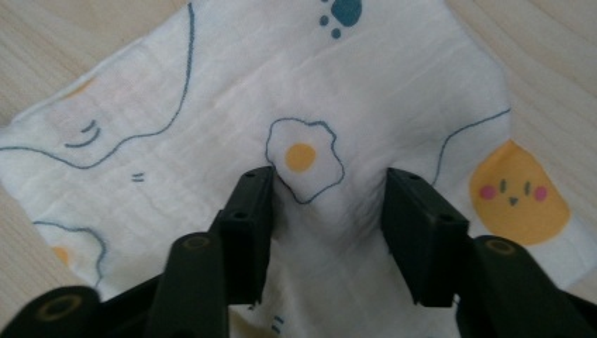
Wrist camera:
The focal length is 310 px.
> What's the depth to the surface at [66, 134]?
It's roughly 8.6 centimetres from the lens.
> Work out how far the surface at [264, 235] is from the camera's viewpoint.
Around 7.4 centimetres.
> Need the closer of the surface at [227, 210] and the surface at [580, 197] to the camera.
The surface at [227, 210] is closer.
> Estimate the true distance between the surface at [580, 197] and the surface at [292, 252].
I'd say 10.9 centimetres.
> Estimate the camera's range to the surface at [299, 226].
Somewhere near 8.5 centimetres.
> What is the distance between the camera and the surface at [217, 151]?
The camera is 8.5 centimetres from the surface at [217, 151].
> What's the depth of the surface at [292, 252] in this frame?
Somewhere near 8.5 centimetres.
